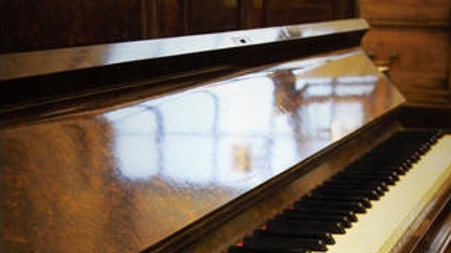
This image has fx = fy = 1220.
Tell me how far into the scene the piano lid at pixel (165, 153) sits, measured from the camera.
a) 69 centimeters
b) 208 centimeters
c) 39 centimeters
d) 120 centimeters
b

